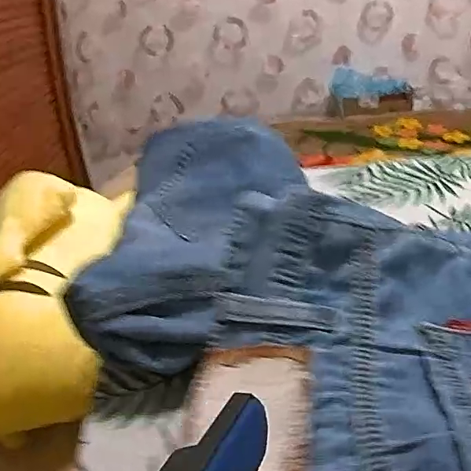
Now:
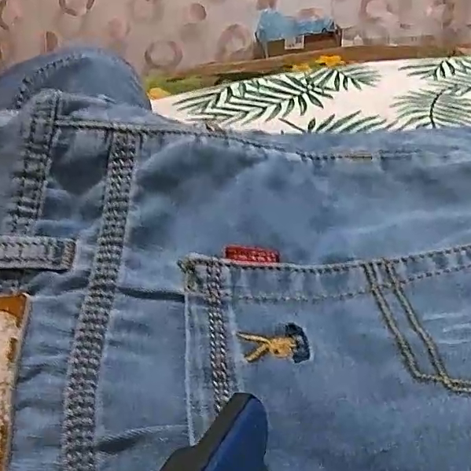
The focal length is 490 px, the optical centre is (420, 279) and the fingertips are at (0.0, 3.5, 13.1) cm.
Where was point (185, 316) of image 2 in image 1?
[428, 366]
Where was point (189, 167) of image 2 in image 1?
[412, 258]
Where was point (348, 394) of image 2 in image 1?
out of view
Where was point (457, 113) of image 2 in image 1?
out of view
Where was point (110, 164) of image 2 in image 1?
[353, 251]
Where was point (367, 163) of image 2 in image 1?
out of view
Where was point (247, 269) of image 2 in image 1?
[462, 335]
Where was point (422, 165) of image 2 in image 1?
out of view
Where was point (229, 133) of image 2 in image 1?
[431, 230]
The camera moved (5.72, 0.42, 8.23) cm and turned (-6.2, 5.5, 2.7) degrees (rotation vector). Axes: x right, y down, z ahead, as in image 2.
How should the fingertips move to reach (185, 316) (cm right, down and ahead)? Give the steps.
In image 1: (428, 366)
Lens distortion: too large to triangulate
Estimated depth ≈ 14.0 cm
Right of the camera ≈ -7.4 cm
Down from the camera ≈ 1.2 cm
Offset = (right, down, depth) - fingertips = (-7.4, 1.2, 14.0) - (0.0, 3.5, 13.1) = (-7.4, -2.3, 0.9) cm
If I closed now, would that point be between the fingertips? no
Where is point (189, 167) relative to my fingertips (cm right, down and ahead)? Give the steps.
In image 1: (412, 258)
Lens distortion: too large to triangulate
Estimated depth ≈ 16.4 cm
Right of the camera ≈ -8.6 cm
Down from the camera ≈ -4.1 cm
Offset = (right, down, depth) - fingertips = (-8.6, -4.1, 16.4) - (0.0, 3.5, 13.1) = (-8.6, -7.6, 3.3) cm
If I closed now, would that point be between the fingertips? no
